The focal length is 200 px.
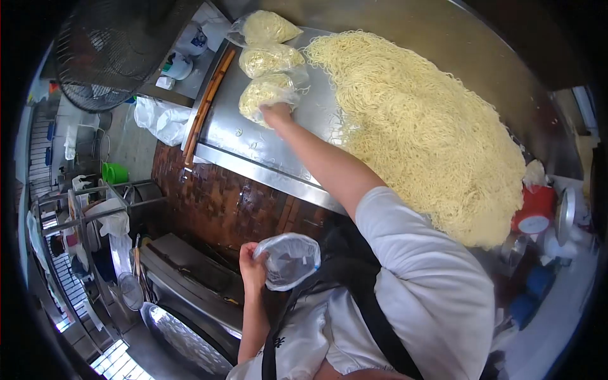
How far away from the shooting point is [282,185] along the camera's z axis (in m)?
0.62

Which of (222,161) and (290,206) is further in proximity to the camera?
(290,206)

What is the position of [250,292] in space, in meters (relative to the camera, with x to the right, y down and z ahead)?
(-0.140, 0.242, 0.414)

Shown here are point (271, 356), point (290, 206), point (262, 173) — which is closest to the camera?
point (271, 356)

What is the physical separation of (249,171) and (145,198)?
2086 millimetres

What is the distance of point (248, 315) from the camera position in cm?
38.9

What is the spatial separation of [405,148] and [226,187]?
4.727 ft

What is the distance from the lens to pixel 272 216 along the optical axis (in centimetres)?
154.0

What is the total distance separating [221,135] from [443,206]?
817 mm

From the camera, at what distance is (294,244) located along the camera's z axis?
1.610 ft

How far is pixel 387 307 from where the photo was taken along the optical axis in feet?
0.59

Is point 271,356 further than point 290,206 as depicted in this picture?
No

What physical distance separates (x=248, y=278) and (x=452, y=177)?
0.66 m

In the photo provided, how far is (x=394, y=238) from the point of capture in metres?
0.24

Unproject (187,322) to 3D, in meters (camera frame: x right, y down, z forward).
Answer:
(-0.794, 0.854, 0.878)

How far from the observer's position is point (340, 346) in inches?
6.85

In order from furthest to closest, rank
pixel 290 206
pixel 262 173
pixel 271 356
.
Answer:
pixel 290 206 → pixel 262 173 → pixel 271 356

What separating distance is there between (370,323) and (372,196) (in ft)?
0.65

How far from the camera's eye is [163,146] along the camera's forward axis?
1.55 metres

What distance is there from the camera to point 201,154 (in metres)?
0.64

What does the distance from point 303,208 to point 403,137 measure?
1073mm

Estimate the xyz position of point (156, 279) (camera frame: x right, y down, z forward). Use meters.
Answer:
(-0.980, 0.564, 0.877)
